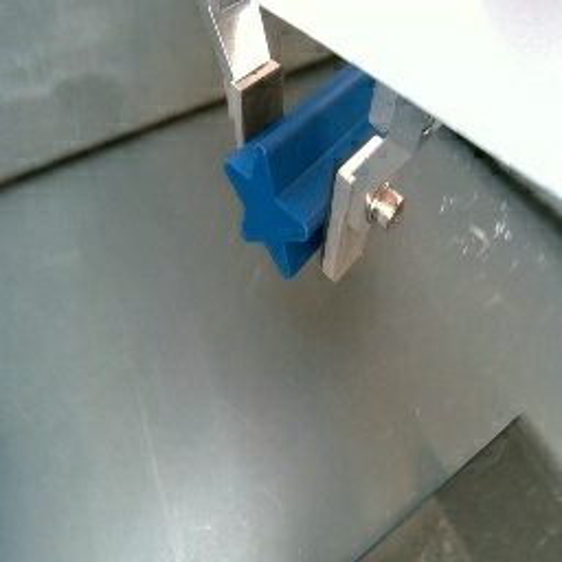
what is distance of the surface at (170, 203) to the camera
231 millimeters
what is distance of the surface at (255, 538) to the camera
139 millimeters
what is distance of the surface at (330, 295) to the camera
193 millimeters
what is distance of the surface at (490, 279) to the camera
196 millimeters
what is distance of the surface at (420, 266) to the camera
201 millimeters
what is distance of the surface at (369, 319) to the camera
185 millimeters
